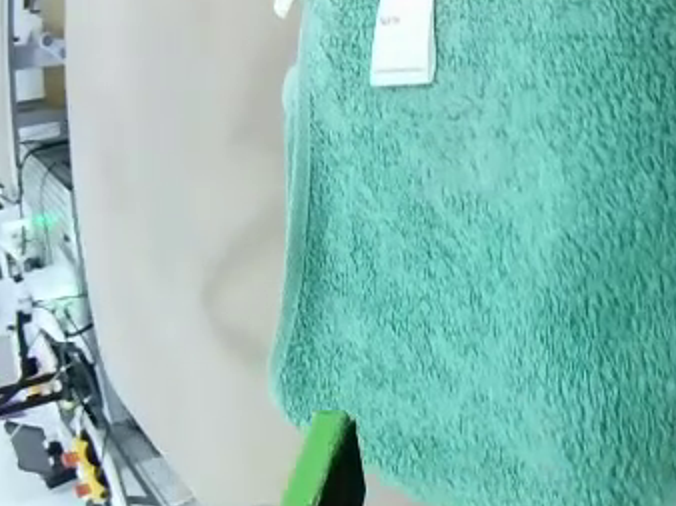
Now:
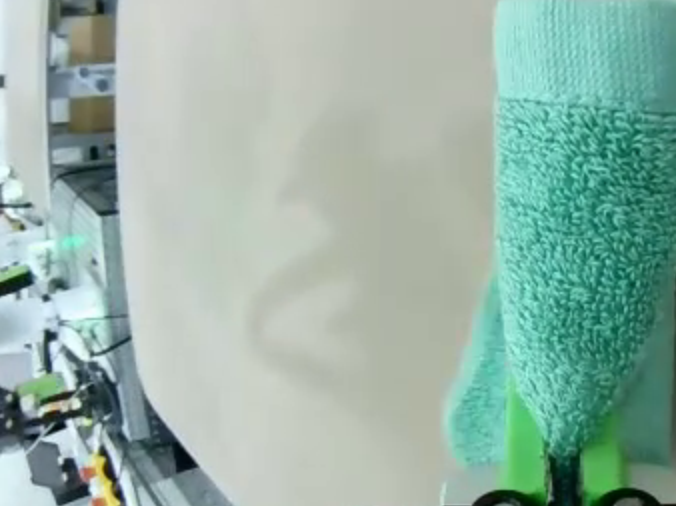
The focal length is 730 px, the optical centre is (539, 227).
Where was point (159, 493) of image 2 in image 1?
[144, 474]
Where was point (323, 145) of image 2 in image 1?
[272, 78]
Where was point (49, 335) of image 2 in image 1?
[22, 316]
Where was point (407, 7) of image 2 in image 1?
out of view
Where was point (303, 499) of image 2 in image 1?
[272, 500]
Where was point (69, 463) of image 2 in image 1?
[55, 446]
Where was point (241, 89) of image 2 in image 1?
[183, 25]
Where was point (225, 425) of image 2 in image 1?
[186, 414]
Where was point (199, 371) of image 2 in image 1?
[157, 354]
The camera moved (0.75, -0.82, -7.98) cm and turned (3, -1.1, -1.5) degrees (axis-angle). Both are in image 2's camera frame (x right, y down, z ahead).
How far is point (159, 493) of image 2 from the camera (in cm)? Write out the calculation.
Match in image 1: (144, 474)
Lens distortion: too large to triangulate
Depth by eye: about 196.3 cm
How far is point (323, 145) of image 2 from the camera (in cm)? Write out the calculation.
Match in image 1: (272, 78)
Lens distortion: too large to triangulate
Depth by eye: about 40.9 cm
